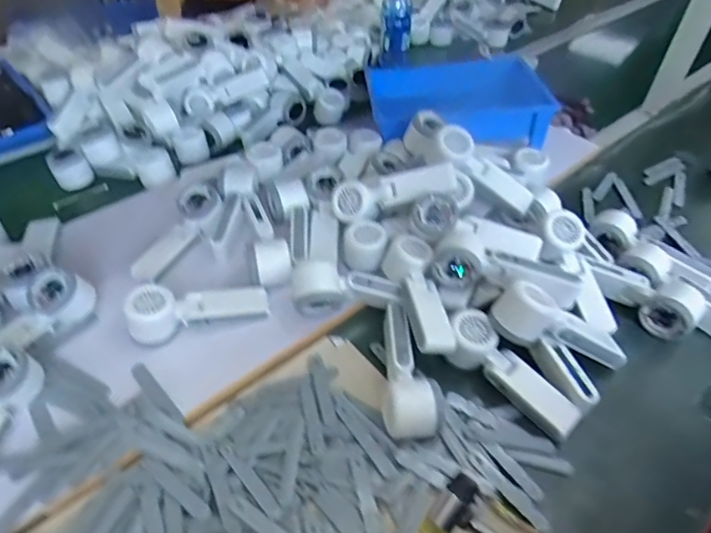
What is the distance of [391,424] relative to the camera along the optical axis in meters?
0.508

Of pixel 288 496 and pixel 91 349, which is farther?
pixel 91 349

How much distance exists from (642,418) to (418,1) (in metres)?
1.215

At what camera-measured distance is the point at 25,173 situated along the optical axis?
2.737ft

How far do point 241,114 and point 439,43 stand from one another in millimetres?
619

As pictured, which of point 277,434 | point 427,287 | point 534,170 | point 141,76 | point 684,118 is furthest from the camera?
point 684,118

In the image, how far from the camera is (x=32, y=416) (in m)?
0.494

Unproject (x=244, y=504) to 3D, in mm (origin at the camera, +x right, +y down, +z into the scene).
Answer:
(-104, 223, 448)

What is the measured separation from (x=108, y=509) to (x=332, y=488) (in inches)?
8.44

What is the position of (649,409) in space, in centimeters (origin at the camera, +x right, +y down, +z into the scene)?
(33.2, 16.2, 56.0)

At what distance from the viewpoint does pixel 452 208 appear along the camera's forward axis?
61.8 centimetres

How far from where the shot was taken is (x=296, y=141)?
30.78 inches

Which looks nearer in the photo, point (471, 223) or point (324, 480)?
point (324, 480)

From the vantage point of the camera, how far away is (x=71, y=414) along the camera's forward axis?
1.630 ft

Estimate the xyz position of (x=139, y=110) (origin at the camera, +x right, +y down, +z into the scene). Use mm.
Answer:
(-392, -283, 864)

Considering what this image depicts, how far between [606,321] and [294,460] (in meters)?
0.410

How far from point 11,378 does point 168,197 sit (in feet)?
1.183

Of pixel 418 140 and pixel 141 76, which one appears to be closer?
pixel 418 140

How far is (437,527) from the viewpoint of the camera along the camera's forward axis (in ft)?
1.250

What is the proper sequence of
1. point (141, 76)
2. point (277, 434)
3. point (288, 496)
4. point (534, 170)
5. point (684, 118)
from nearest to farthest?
point (288, 496) < point (277, 434) < point (534, 170) < point (141, 76) < point (684, 118)

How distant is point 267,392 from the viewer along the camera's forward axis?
1.800ft

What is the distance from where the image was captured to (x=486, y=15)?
1.310 metres

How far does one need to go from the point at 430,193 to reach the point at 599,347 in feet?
0.887
